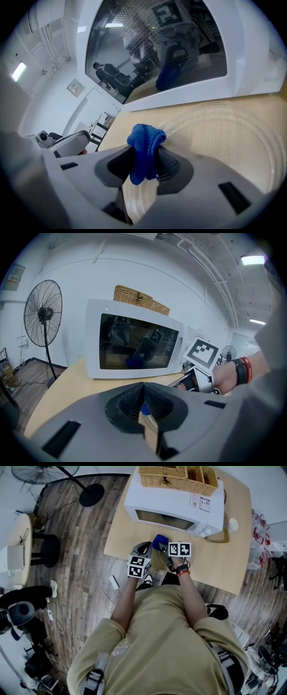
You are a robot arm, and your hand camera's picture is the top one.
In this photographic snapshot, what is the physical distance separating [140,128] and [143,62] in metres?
0.103

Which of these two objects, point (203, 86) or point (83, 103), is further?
point (83, 103)

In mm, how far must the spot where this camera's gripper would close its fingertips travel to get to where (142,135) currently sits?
22

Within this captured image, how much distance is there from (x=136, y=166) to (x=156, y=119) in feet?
0.361

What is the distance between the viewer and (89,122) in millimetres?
2005

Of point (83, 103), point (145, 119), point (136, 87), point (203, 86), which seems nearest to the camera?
point (203, 86)

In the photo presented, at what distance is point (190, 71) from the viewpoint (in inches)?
2.78

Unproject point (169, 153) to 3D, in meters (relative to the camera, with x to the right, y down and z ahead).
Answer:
(0.029, 0.047, 0.070)

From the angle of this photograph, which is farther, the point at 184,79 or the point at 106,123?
the point at 106,123

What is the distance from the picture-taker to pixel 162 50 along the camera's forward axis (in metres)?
0.065

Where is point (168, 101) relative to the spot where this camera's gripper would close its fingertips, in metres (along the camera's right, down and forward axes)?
(0.057, -0.077, 0.029)

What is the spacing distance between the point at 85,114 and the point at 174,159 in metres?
2.822

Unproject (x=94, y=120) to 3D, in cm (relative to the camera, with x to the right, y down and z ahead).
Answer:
(-178.8, 28.3, 209.0)

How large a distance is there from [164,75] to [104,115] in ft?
8.641

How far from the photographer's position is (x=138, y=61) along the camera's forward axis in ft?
0.288

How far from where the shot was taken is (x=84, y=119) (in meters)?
1.919

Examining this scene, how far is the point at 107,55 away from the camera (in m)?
0.092

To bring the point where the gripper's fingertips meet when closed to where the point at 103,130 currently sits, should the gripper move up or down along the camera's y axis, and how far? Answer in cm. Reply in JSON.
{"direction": "down", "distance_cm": 60.7}

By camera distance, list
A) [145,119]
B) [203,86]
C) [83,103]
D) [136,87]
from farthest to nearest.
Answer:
[83,103] > [145,119] > [136,87] > [203,86]

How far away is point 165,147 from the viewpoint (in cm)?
8.3

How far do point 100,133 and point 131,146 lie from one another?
2734mm

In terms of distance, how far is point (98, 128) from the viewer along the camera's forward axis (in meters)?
2.170

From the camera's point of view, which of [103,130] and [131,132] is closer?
[131,132]

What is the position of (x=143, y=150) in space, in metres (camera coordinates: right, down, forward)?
(-0.001, 0.053, 0.089)

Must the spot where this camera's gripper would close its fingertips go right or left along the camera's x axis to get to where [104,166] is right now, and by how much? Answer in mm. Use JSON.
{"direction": "left", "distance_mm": 26}

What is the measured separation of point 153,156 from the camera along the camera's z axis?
0.289 feet

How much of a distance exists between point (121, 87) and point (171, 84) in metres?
0.121
